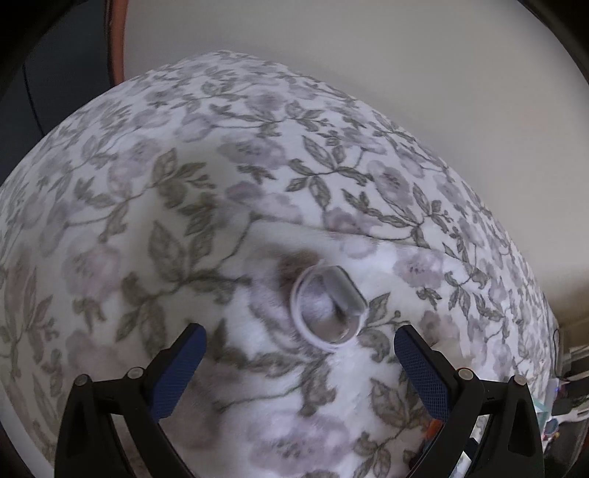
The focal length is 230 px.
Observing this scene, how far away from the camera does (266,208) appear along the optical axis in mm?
185

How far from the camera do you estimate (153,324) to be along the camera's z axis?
0.408ft

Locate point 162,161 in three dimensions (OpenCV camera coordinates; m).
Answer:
(-0.133, -0.096, 0.178)

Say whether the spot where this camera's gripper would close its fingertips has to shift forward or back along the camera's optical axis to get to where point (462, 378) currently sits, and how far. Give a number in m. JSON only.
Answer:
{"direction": "back", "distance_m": 0.073}

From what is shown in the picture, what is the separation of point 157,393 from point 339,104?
0.408 metres

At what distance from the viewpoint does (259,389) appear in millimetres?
127

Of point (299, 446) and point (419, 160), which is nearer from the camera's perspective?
point (299, 446)

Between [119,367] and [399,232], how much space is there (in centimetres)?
27.1

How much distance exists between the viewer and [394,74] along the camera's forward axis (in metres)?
0.280

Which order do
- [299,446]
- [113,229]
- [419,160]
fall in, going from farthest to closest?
[419,160] > [113,229] > [299,446]

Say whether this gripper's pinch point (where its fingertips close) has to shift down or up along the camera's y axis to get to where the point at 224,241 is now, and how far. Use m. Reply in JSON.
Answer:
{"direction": "up", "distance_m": 0.048}

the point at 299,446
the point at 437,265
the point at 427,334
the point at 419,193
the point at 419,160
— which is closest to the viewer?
the point at 299,446

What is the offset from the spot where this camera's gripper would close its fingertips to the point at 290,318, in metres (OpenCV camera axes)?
(-0.005, 0.007, 0.022)

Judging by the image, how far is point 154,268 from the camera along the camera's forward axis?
14.0 centimetres

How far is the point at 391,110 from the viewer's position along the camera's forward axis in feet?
1.083

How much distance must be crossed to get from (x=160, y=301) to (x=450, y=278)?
0.896ft

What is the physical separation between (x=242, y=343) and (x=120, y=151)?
23.8cm

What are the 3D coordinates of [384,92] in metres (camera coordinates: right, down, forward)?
(0.160, -0.309, 0.312)

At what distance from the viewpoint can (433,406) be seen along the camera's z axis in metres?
0.061

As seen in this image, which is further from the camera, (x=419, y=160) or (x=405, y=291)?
(x=419, y=160)

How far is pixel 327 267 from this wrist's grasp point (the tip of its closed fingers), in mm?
38

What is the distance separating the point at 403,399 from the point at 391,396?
0.56 inches

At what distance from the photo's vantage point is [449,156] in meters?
0.323

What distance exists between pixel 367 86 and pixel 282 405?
0.484 meters

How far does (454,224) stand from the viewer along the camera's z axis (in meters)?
0.255

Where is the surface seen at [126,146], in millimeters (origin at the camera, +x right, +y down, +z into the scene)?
(-192, -125, 174)

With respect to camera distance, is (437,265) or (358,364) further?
(437,265)
